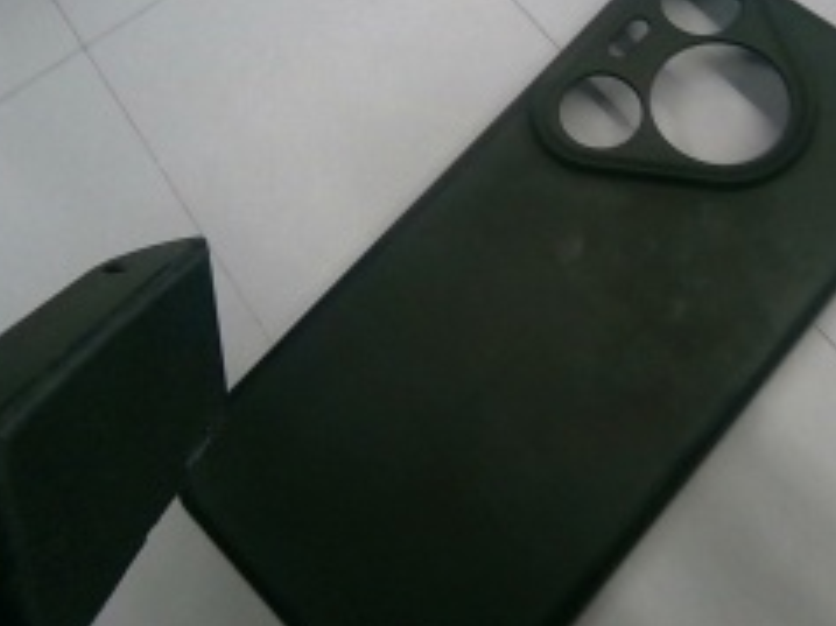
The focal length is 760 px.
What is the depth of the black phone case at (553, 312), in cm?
14.8
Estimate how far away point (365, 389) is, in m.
0.147
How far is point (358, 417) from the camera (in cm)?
14.5
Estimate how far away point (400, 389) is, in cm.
14.7
